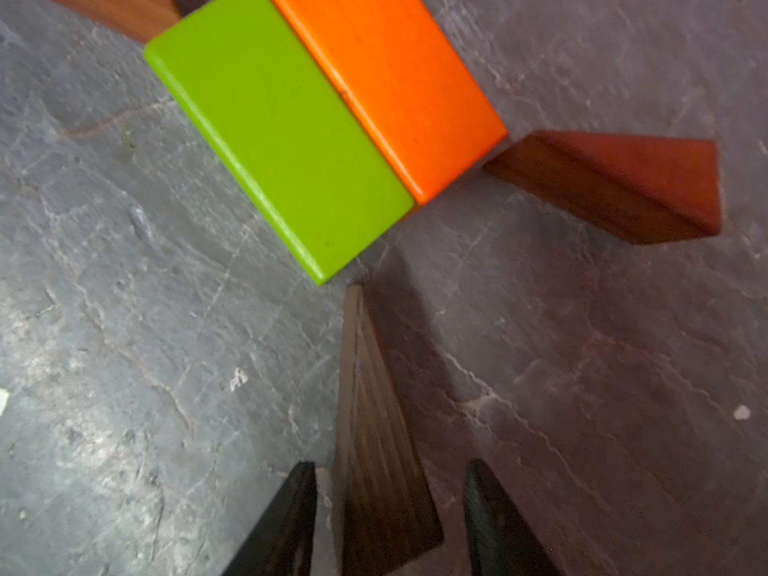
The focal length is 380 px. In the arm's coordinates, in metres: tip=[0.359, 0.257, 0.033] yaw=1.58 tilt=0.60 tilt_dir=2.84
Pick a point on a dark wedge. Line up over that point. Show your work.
Dark wedge: pixel (373, 399)
Spot straight below the gripper: (387, 489)
Gap right in the picture ≈ -0.006 m
Gap up in the picture ≈ 0.022 m
Picture right, in the arm's axes = (cos(yaw), sin(yaw)) = (cos(1.58), sin(1.58)) = (-0.009, 1.000)
Picture up, in the arm's axes = (-sin(yaw), cos(yaw)) = (-1.000, -0.009)
Move = gap right × picture right + gap up × picture up = -0.006 × (-0.009, 1.000) + 0.022 × (-1.000, -0.009) = (-0.022, -0.006) m
New position = tip + move = (0.359, 0.257) + (-0.022, -0.006) = (0.337, 0.251) m
Distance to move = √((-0.022)² + (-0.006)²) = 0.023 m
Already lined up (within 0.02 m)? 0.023 ≥ 0.02, so no
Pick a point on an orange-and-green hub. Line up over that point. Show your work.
Orange-and-green hub: pixel (277, 130)
Spot straight below the gripper: (387, 489)
Gap right in the picture ≈ -0.029 m
Gap up in the picture ≈ 0.078 m
Picture right, in the arm's axes = (cos(yaw), sin(yaw)) = (cos(1.58), sin(1.58)) = (-0.009, 1.000)
Picture up, in the arm's axes = (-sin(yaw), cos(yaw)) = (-1.000, -0.009)
Move = gap right × picture right + gap up × picture up = -0.029 × (-0.009, 1.000) + 0.078 × (-1.000, -0.009) = (-0.078, -0.030) m
New position = tip + move = (0.359, 0.257) + (-0.078, -0.030) = (0.281, 0.227) m
Distance to move = √((-0.078)² + (-0.030)²) = 0.084 m
Already lined up (within 0.02 m)? 0.084 ≥ 0.02, so no
